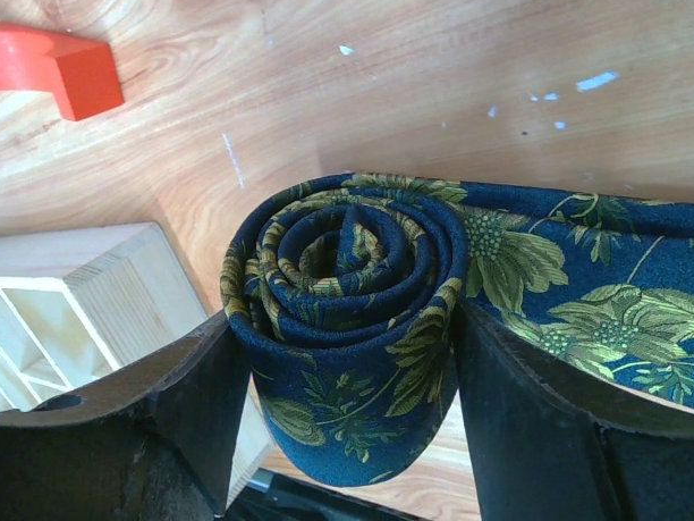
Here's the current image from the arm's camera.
**Question:** Dragging the fabric near 669,293 to the left in the image: away from the centre or toward the centre?
**Answer:** toward the centre

**Question:** Suppose you stand behind the camera facing the same way. Which shoulder, left or right, is the red block near 11,56 farther from?
**Answer:** right

